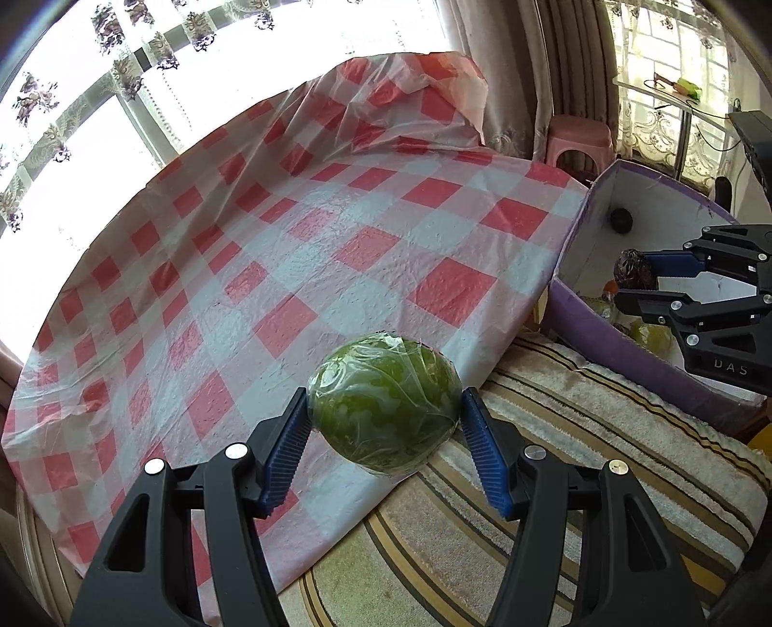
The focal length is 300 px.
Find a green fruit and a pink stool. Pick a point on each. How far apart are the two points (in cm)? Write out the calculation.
Green fruit: at (384, 399), depth ≈ 9.3 cm
Pink stool: at (585, 136), depth ≈ 78.7 cm
Gap in the image plane ≈ 105.3 cm
Depth gap = 78.7 - 9.3 = 69.4 cm
Straight-line distance = sqrt(gap in the image plane^2 + depth gap^2) = sqrt(105.3^2 + 69.4^2) = 126.1 cm
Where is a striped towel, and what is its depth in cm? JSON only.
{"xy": [427, 558], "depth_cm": 11.8}
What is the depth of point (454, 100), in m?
0.343
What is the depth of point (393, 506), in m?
0.158
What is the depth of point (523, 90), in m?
0.764
